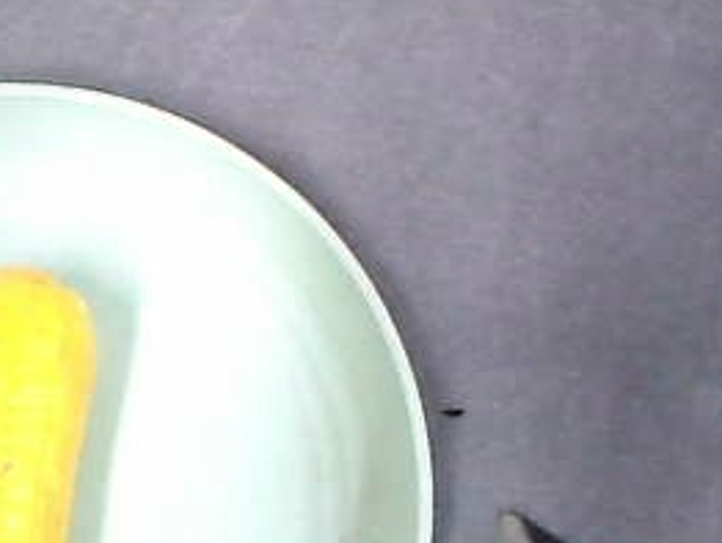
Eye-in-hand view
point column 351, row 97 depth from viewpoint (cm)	34
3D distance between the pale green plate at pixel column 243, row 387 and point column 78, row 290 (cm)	5
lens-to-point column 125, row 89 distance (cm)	34
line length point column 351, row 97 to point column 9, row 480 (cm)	15
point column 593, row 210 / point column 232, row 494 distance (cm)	12
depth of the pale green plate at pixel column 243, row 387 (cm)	31
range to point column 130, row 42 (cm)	34
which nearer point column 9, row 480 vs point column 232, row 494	point column 9, row 480
